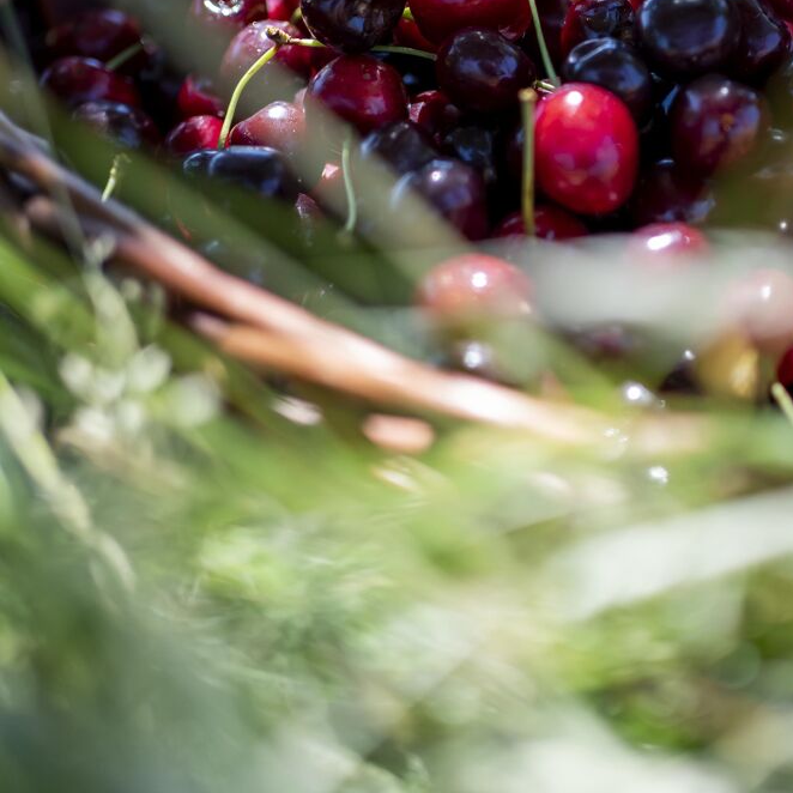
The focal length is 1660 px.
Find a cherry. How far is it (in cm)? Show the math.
Location: (585, 149)
Edges: (573, 84), (598, 215)
Size in the image = sqrt((598 - 573)^2 + (215 - 84)^2) = 133 px
True size: about 2.5 cm
Distance from the camera = focal length * true size / size in the image = 1660 * 2.5 / 133 = 31.2 cm
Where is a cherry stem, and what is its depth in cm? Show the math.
Location: (528, 163)
Edges: (526, 88), (528, 238)
Size in the image = sqrt((528 - 526)^2 + (238 - 88)^2) = 150 px
True size: about 2.7 cm
Distance from the camera = focal length * true size / size in the image = 1660 * 2.7 / 150 = 29.9 cm
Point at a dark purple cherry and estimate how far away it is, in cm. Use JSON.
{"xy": [355, 1], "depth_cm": 31.9}
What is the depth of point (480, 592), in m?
0.256
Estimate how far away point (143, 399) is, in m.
0.268
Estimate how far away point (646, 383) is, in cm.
28.0
